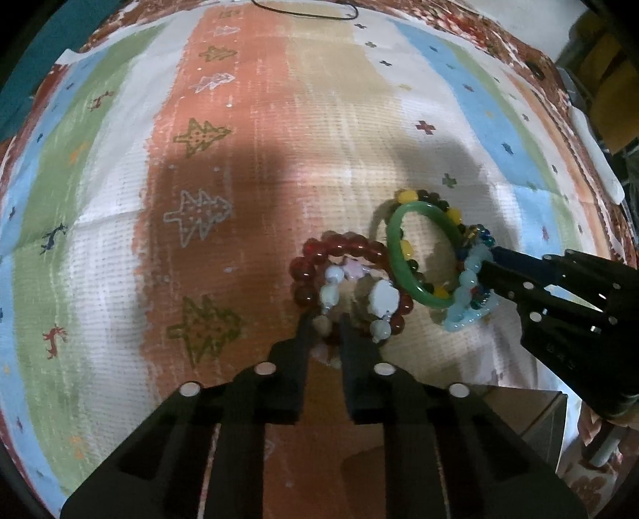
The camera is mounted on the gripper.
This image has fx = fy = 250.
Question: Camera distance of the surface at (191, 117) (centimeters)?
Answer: about 14.5 cm

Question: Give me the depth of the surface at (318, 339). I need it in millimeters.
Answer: about 126 mm

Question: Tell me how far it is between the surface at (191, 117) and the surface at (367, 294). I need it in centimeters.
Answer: about 18.3 cm

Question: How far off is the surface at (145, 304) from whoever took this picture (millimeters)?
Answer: about 110 mm

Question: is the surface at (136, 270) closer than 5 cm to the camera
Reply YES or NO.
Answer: NO

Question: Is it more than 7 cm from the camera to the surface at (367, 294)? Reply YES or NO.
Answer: YES

